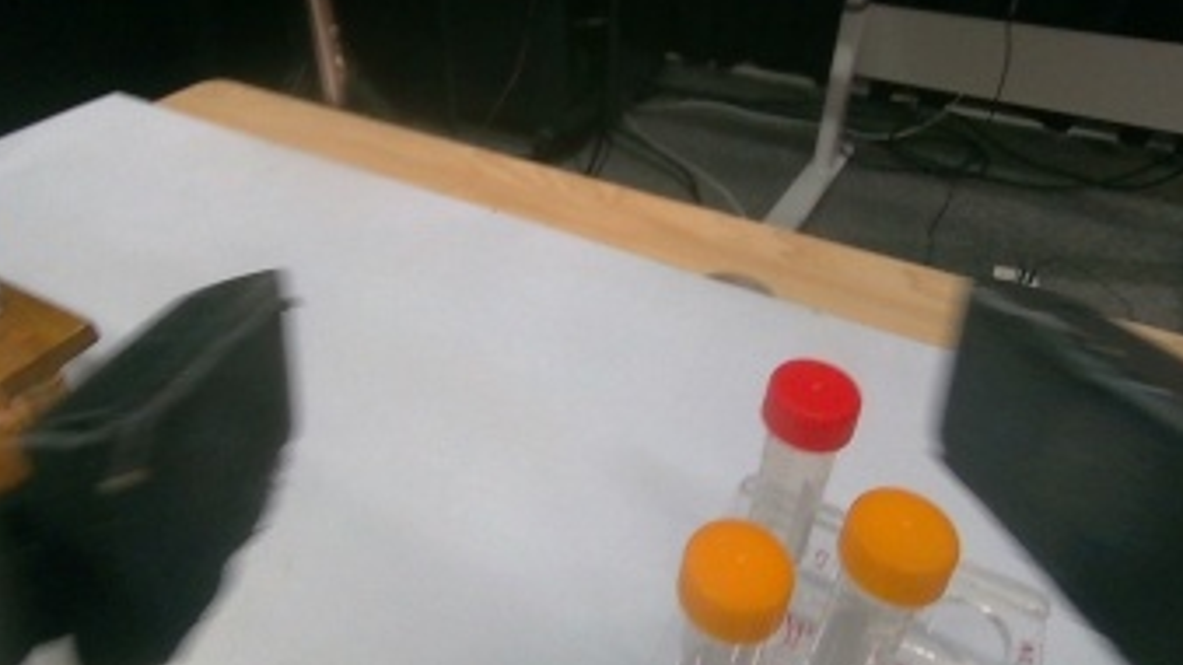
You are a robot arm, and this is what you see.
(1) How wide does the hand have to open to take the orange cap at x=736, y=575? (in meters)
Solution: 0.021 meters
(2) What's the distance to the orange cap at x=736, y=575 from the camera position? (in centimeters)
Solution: 14.1 centimeters
